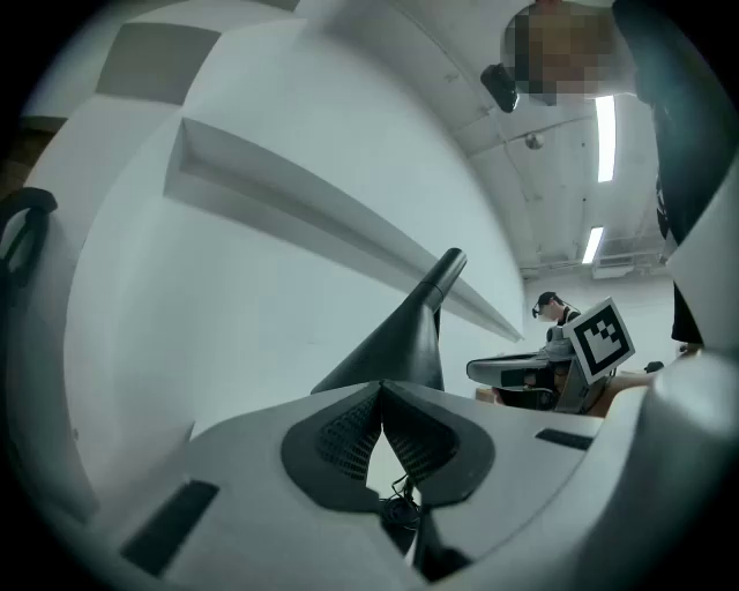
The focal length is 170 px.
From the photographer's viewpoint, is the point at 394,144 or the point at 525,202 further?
the point at 525,202

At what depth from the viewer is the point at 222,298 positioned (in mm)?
374

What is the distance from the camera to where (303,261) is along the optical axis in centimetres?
52.4

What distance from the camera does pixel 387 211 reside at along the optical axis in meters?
0.55

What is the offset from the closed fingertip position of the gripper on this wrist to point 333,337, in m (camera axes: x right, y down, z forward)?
(-0.143, 0.087, 0.459)

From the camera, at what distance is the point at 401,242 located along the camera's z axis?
677 millimetres

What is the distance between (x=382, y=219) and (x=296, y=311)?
0.40m

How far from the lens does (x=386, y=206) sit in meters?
0.55

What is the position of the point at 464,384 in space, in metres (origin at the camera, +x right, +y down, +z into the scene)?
(0.718, 0.701, 1.191)

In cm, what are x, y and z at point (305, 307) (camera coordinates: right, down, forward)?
(-21.0, 3.6, 51.8)

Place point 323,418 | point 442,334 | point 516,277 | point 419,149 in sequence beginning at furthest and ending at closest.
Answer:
point 516,277, point 442,334, point 419,149, point 323,418

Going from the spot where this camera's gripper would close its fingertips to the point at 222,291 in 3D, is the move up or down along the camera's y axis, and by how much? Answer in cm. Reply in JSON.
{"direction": "up", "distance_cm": 6.5}

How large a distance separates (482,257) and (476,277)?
231 mm

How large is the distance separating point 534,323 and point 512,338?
782 mm

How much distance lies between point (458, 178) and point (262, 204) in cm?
123.7

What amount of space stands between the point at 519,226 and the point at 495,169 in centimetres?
100.2

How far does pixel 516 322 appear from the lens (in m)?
2.12

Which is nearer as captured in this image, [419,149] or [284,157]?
[284,157]

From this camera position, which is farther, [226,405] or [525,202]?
[525,202]

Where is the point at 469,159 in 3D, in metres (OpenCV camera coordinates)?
(0.904, -1.284, 1.270)

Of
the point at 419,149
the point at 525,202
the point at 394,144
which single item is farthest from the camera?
the point at 525,202

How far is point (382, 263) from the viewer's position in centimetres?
73.9

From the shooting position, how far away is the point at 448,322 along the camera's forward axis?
1.07 m

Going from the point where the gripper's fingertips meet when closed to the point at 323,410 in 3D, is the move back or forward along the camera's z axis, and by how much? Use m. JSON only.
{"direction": "back", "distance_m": 0.039}

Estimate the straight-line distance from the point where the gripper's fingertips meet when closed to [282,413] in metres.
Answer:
0.07

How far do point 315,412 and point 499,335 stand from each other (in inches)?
101.01

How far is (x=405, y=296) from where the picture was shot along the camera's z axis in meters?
0.82
